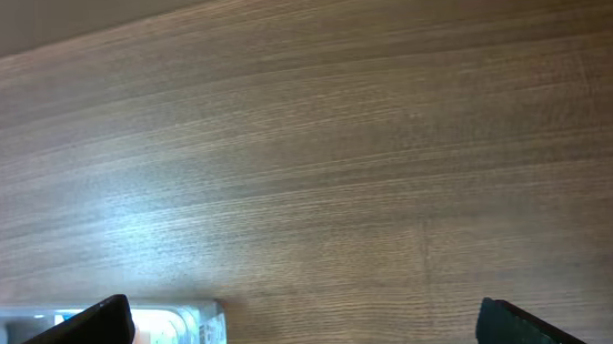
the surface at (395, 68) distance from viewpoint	37 centimeters
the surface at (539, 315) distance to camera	30 centimeters
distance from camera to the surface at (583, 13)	34 centimeters
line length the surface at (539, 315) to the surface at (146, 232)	39 centimeters
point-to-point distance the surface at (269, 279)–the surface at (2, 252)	32 centimeters
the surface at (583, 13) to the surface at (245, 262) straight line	41 centimeters
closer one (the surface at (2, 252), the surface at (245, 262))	the surface at (245, 262)
